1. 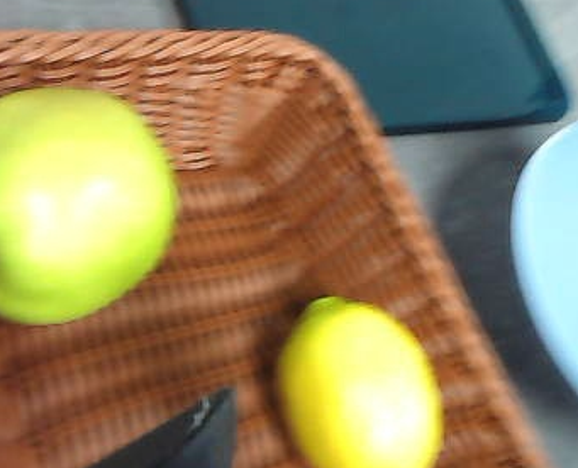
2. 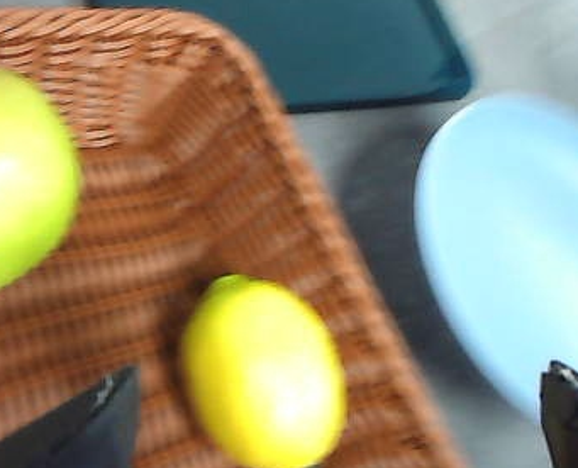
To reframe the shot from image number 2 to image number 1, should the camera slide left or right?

left

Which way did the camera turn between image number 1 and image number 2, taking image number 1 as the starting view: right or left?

right

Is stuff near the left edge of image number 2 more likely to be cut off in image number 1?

no

